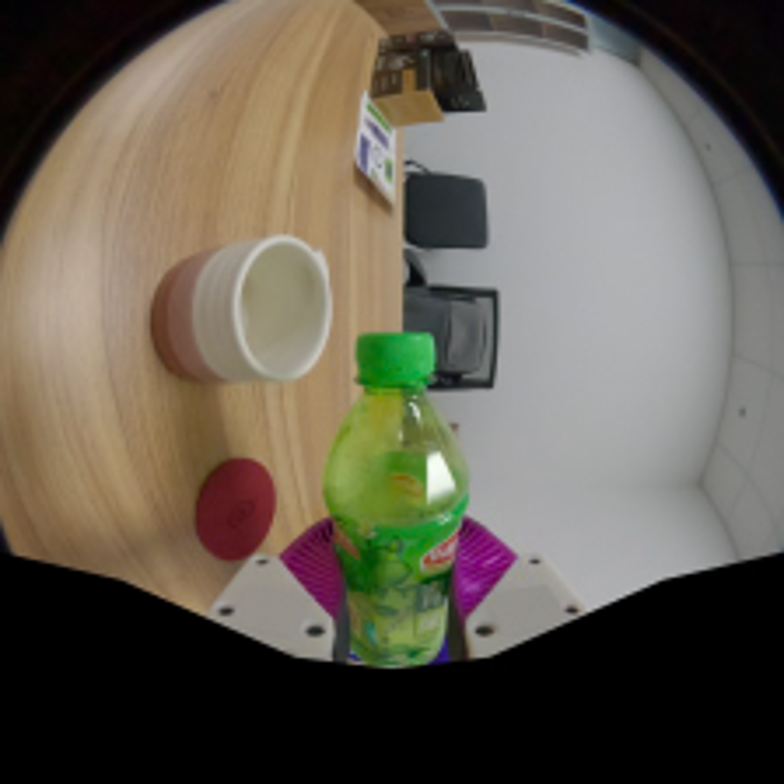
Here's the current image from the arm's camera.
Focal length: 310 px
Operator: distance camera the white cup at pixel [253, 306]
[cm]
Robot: 18.6
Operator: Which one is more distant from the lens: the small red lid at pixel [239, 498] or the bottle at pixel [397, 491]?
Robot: small red lid
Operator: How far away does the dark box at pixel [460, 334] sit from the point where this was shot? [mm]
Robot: 1061
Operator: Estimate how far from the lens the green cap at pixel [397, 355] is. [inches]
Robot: 3.8
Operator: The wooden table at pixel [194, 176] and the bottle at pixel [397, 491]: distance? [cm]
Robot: 21.9
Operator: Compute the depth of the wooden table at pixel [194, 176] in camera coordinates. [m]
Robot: 0.126
